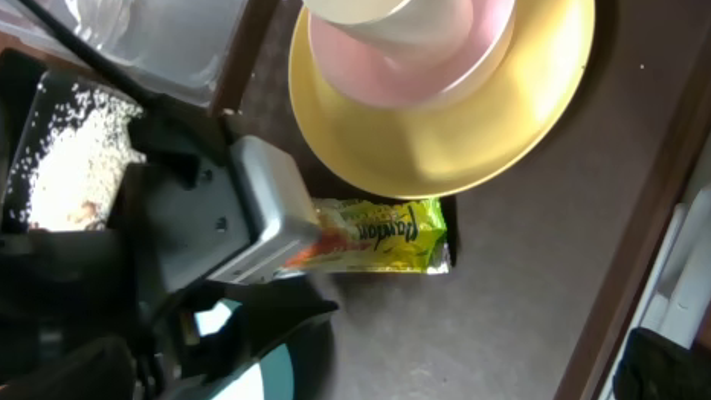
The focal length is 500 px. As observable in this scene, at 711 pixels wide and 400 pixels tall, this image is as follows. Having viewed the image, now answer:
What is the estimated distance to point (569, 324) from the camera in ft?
0.797

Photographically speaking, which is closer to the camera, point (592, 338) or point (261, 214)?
point (261, 214)

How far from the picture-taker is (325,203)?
1.042ft

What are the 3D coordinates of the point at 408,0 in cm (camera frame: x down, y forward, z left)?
(-8.2, 20.2, -2.2)

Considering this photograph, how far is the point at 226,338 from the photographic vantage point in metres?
0.206

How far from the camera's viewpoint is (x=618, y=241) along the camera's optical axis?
0.236 meters

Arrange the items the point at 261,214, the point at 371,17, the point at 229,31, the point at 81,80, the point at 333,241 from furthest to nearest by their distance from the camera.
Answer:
the point at 81,80 > the point at 229,31 > the point at 333,241 > the point at 371,17 > the point at 261,214

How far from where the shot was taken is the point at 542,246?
0.254 meters

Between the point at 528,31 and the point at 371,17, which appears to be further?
the point at 528,31

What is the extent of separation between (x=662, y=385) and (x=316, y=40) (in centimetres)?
24.3

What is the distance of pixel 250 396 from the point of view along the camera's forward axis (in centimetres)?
33.4

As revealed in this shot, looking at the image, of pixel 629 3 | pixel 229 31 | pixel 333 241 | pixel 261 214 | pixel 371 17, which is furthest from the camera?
pixel 229 31

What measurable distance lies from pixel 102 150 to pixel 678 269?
0.447 meters

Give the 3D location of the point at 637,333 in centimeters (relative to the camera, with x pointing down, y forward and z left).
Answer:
(2.5, 9.0, -5.2)

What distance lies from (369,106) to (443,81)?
43 mm

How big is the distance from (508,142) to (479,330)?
10.2 centimetres

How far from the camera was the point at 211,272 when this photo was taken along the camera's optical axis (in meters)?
0.165

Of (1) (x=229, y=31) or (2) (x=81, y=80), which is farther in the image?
(2) (x=81, y=80)

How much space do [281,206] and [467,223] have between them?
145 mm

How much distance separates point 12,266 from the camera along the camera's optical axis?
0.170 m

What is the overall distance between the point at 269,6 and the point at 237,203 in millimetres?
251

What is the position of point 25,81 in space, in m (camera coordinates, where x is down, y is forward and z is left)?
(-0.121, 0.508, 0.338)

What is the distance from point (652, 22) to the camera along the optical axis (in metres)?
0.240
